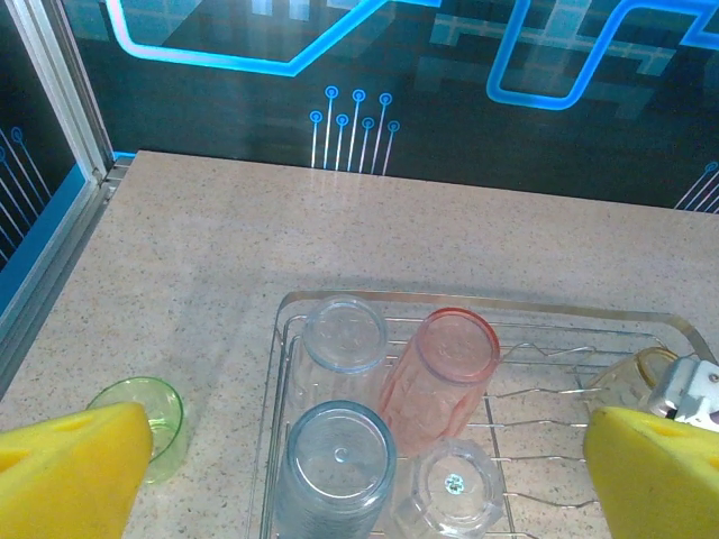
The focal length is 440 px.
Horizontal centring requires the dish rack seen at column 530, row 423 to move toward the left.
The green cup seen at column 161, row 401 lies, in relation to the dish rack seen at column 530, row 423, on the left side of it in the image.
